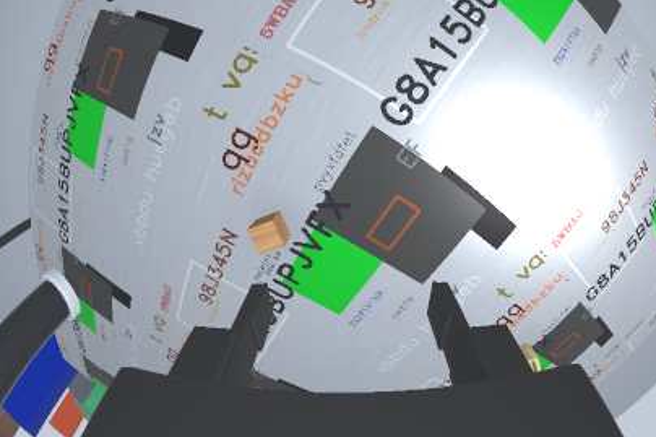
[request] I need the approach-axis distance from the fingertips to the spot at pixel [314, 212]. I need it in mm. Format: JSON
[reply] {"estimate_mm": 113}
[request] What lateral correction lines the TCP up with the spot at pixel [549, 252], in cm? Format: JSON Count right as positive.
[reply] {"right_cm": 19.0}
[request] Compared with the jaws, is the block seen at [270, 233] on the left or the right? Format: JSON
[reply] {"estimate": "left"}
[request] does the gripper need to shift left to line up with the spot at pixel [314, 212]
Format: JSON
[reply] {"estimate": true}
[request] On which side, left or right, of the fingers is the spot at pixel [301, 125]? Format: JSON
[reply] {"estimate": "left"}
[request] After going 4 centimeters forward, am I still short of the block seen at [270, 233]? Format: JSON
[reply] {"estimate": true}
